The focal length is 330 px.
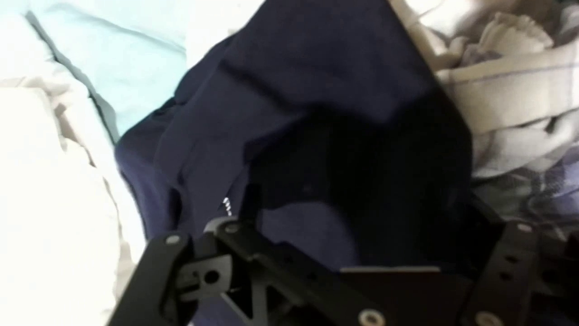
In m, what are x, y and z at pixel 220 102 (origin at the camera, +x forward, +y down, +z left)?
(0.164, -0.031, 0.035)

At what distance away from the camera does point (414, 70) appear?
0.143 m

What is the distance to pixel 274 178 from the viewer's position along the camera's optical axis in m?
0.160

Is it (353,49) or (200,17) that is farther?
(200,17)

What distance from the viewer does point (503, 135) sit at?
0.139m

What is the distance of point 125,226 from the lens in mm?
296

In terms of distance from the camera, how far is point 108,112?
295 mm

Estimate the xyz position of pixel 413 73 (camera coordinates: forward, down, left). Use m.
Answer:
(0.143, -0.039, -0.053)

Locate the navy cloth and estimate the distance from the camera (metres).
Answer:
[325, 59], 0.152 metres

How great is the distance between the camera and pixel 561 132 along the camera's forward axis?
0.131 meters

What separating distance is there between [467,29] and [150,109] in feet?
0.800

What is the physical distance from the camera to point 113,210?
29.2 cm

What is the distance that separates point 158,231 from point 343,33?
19.2 cm

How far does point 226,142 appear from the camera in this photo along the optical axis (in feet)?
0.547

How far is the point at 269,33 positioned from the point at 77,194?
0.236 meters

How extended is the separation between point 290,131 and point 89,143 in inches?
8.39

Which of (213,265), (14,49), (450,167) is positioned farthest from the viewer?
(14,49)

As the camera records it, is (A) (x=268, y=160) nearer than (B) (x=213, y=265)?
No
